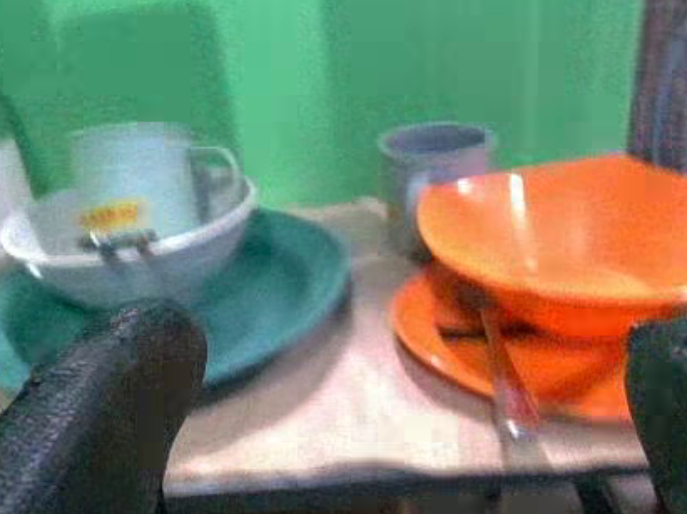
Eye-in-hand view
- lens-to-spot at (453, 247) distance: 14.9 inches
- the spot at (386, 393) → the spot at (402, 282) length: 4.3 inches
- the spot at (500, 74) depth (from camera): 21.2 inches
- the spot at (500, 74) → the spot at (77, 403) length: 20.4 inches
